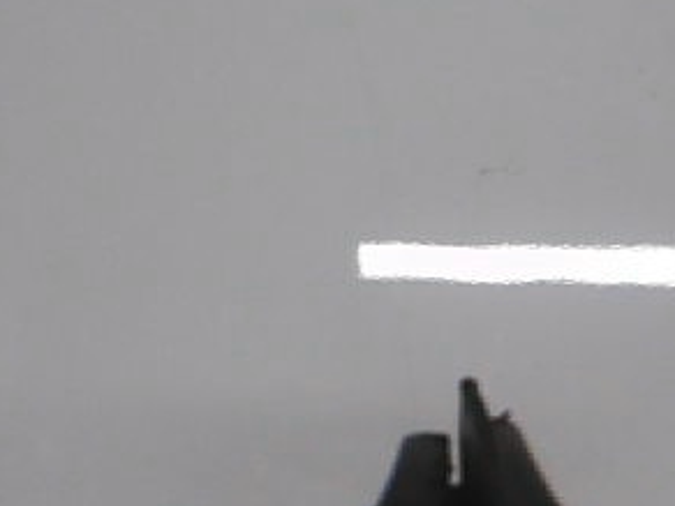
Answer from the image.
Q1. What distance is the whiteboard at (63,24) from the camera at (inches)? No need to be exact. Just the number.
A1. 14

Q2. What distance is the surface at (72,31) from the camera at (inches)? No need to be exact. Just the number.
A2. 14

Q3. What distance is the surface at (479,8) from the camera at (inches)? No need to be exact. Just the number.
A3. 13

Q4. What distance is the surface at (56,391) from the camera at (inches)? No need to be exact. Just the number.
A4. 13

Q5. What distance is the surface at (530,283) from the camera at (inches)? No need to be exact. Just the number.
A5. 13

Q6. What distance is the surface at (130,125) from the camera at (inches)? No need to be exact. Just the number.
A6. 14

